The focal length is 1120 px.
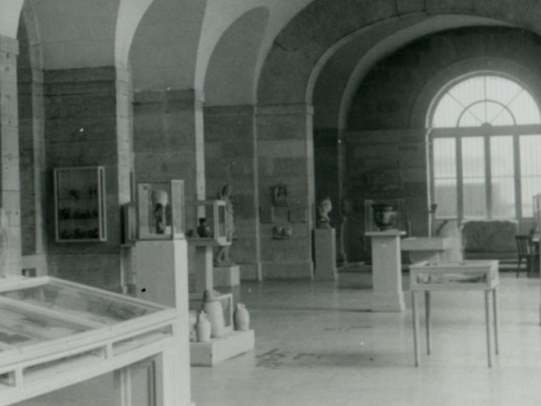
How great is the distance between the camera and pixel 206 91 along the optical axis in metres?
23.4

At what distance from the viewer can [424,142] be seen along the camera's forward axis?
96.6ft

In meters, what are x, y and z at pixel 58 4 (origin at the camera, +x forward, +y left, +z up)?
(16.13, 3.09, 2.90)

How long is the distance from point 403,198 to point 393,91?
2819mm

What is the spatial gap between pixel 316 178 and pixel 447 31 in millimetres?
5093

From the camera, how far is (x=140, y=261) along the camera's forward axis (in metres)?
8.26

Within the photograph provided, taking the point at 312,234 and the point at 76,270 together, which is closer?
the point at 76,270

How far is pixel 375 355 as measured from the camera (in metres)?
11.5

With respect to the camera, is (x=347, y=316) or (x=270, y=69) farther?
(x=270, y=69)

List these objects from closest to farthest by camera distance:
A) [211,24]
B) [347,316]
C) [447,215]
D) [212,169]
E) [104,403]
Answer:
[104,403]
[347,316]
[211,24]
[212,169]
[447,215]

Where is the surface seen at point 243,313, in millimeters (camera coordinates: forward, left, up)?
(11779, 280, -1166)

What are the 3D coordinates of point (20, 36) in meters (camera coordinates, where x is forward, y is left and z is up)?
(16.65, 3.78, 2.51)

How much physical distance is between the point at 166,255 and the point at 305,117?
1576 centimetres

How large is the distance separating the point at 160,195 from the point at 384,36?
17.9 metres

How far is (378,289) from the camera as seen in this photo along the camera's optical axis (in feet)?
54.9

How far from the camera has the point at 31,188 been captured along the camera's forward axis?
16.9 m

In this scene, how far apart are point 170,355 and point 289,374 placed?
414 cm

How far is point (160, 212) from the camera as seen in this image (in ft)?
32.3

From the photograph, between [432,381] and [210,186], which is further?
[210,186]

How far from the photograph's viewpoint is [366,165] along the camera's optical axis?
97.3 ft

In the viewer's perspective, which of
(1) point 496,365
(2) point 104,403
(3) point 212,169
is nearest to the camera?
(2) point 104,403

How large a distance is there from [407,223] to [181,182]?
19.1 m

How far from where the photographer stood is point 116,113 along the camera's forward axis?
1677 centimetres
